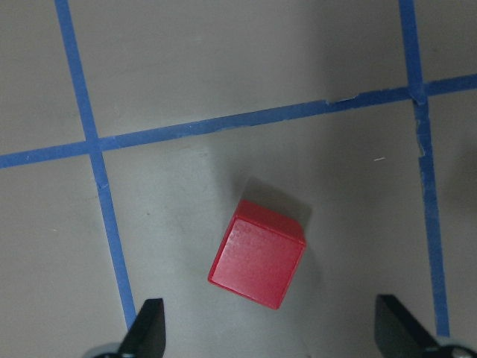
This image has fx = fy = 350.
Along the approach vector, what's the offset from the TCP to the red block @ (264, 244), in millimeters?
51 millimeters
